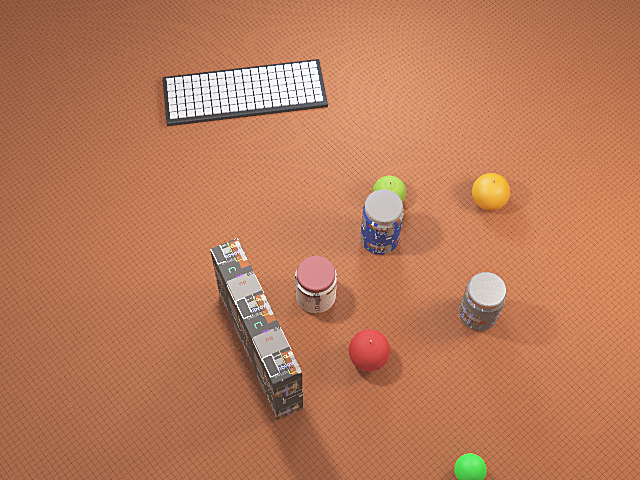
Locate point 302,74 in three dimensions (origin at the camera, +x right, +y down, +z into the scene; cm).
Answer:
(-4.0, -37.4, 211.5)

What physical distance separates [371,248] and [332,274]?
0.502ft

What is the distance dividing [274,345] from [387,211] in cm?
37.2

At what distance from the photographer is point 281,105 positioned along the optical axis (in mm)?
2077

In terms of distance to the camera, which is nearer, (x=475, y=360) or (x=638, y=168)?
(x=475, y=360)

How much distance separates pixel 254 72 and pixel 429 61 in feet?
1.323

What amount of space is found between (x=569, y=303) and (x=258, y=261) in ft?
2.064

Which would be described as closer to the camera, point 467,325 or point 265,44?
point 467,325

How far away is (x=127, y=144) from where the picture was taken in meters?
2.042

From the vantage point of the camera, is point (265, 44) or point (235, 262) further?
point (265, 44)

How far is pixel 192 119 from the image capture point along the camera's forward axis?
205.8 cm

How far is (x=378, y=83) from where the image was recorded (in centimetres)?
212.5

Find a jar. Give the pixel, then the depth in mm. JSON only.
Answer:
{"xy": [381, 222], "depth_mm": 1800}

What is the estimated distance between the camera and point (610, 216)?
6.440ft

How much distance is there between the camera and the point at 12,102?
6.868 feet

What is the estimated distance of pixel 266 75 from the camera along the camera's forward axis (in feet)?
6.931

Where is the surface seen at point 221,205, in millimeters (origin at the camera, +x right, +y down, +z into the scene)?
(-207, -73, 1970)

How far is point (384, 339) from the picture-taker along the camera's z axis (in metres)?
1.761
